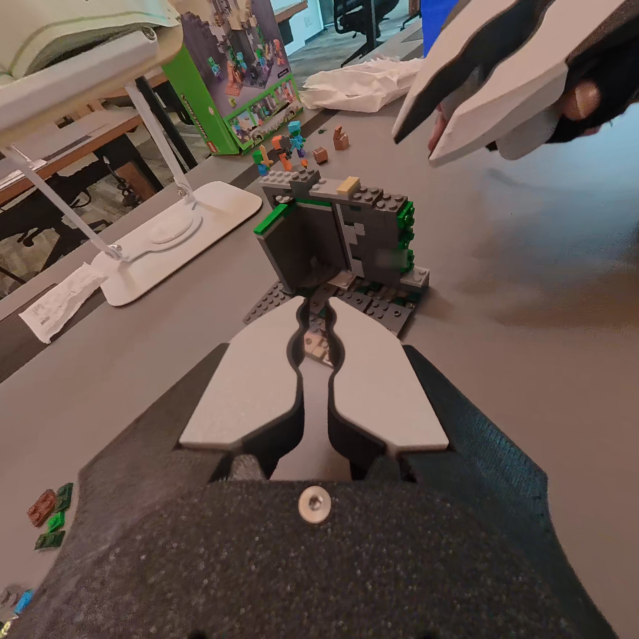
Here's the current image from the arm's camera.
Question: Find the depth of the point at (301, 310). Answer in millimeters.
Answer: 119 millimeters

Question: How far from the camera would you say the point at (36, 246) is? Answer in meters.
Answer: 2.418 meters

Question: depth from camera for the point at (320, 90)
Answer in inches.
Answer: 19.6 inches

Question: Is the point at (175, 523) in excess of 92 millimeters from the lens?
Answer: no

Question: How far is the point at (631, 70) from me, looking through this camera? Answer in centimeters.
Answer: 11.4 centimeters

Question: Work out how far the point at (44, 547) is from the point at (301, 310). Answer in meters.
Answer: 0.225 meters

